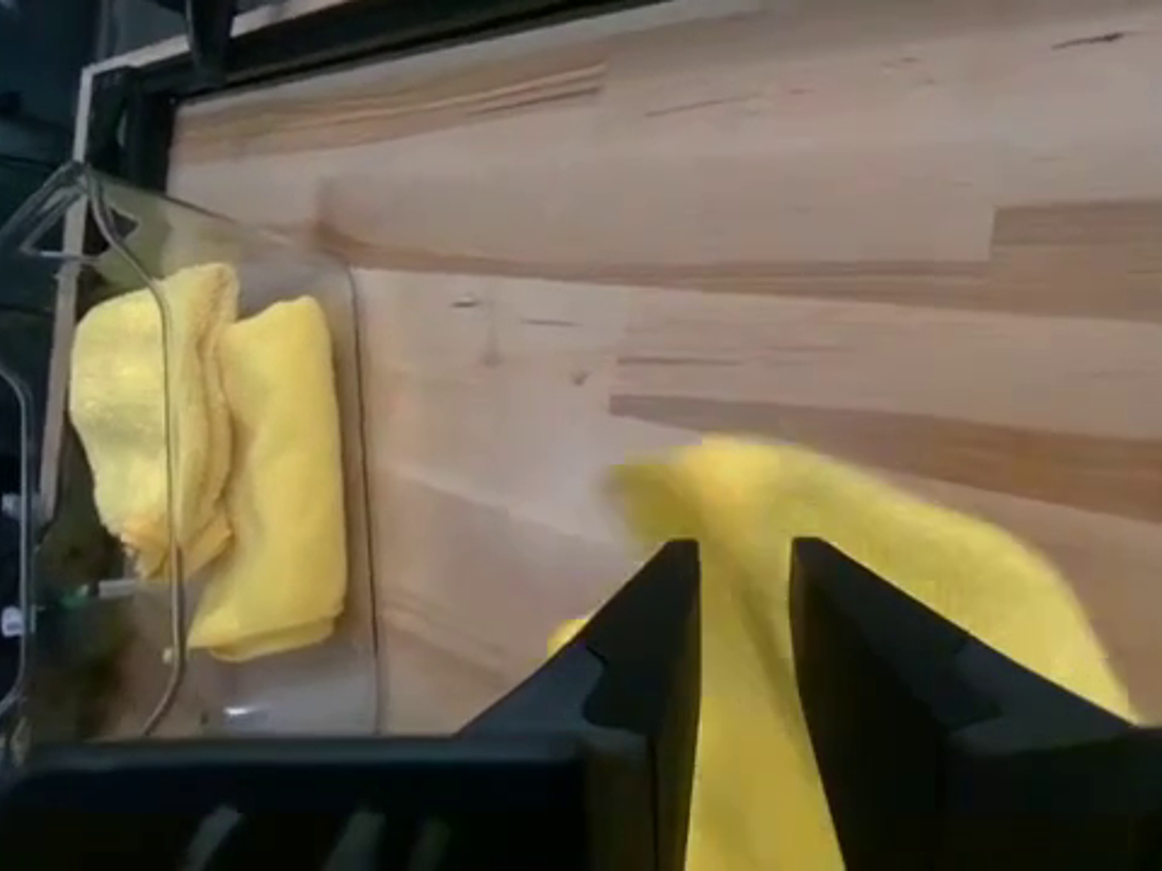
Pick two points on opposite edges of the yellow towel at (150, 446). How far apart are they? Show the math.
True size ≈ 12.6 cm
Endpoints: (146, 577), (155, 301)
Size in pixels = √((155 - 146)² + (577 - 301)²) = 276 px
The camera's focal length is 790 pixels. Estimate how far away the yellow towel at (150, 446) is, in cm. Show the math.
Depth = focal length × true size / size in pixels = 790 × 12.6 / 276 = 36.1 cm
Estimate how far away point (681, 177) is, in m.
0.26
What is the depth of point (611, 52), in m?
0.28
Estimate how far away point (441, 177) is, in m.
0.33
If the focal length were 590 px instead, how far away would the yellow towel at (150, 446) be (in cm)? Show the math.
Depth = focal length × true size / size in pixels = 590 × 12.6 / 276 = 26.9 cm
